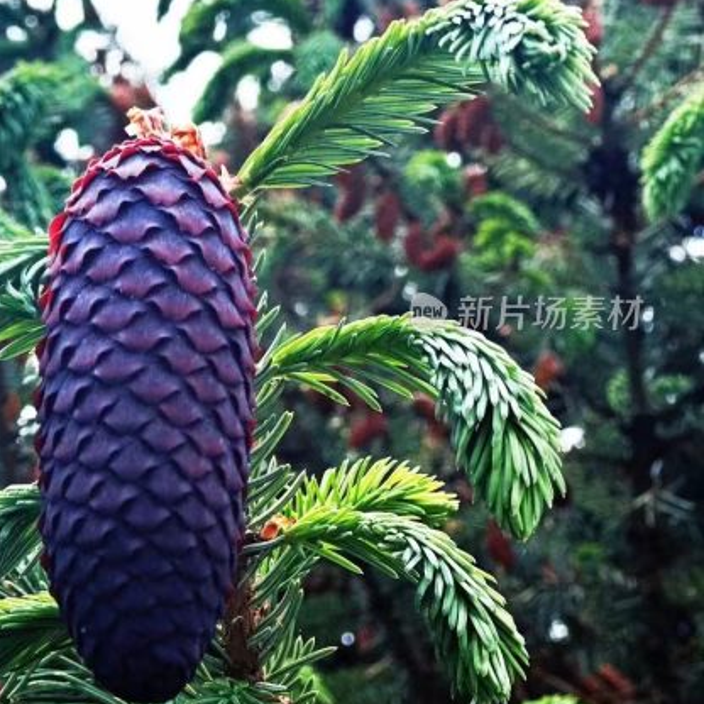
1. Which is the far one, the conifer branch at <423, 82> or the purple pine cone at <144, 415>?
conifer branch
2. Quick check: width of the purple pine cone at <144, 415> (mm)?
30
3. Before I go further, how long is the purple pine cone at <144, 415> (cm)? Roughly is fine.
8
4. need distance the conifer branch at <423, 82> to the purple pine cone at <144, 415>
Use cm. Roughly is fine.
9
